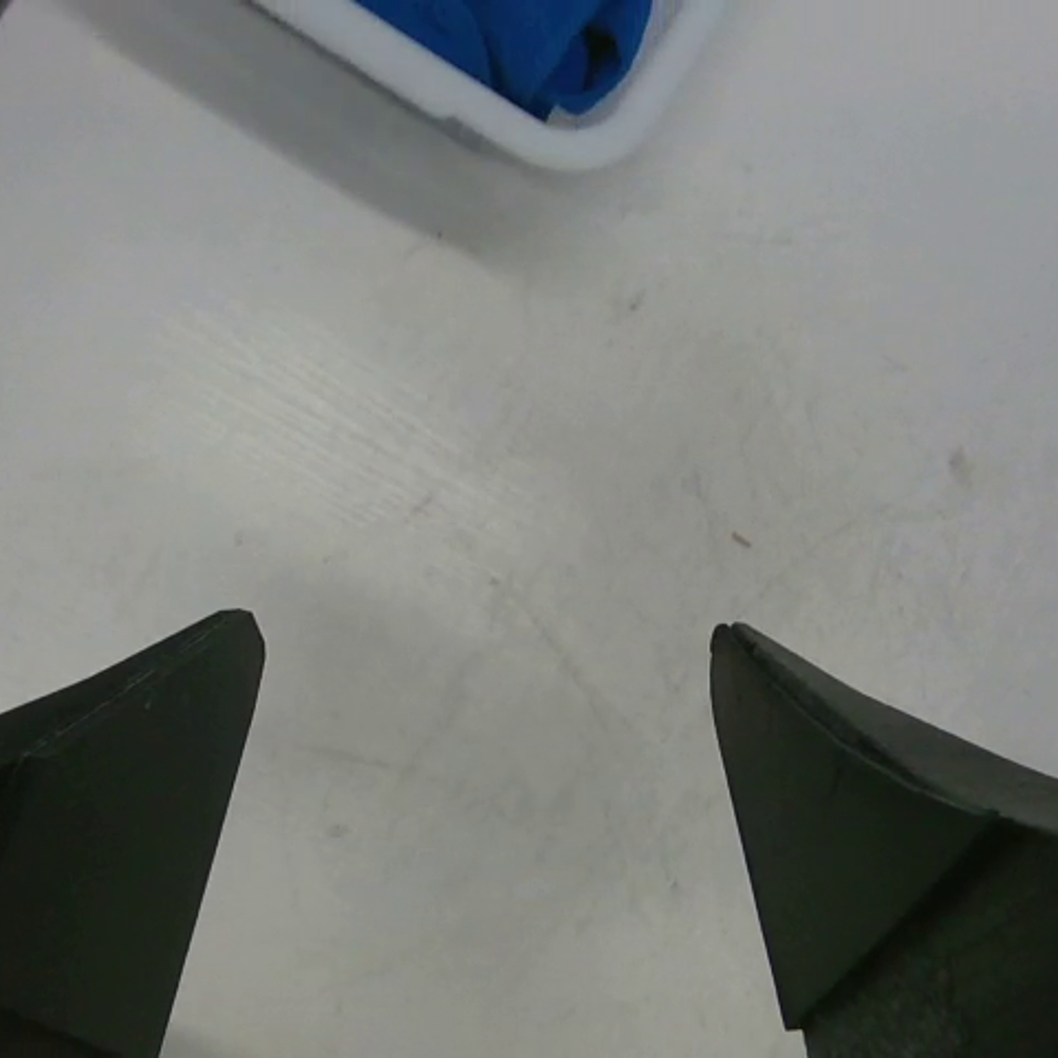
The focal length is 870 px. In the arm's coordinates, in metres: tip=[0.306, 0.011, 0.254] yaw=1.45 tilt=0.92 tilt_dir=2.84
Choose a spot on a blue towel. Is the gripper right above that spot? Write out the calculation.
Blue towel: pixel (547, 54)
Going straight down, the gripper lands at: (383, 581)
Error right in the image: about 0.046 m
Error up in the image: about 0.184 m
Image right, in the arm's axes = (cos(yaw), sin(yaw)) = (cos(1.45), sin(1.45)) = (0.121, 0.993)
Image up, in the arm's axes = (-sin(yaw), cos(yaw)) = (-0.993, 0.121)
Move = error right * image right + error up * image up = 0.046 * (0.121, 0.993) + 0.184 * (-0.993, 0.121) = (-0.177, 0.068) m
New position = tip + move = (0.306, 0.011) + (-0.177, 0.068) = (0.129, 0.079) m
Distance to move = sqrt((-0.177)^2 + 0.068^2) = 0.190 m
Lined up (within 0.02 m)? 0.190 >= 0.02, so no
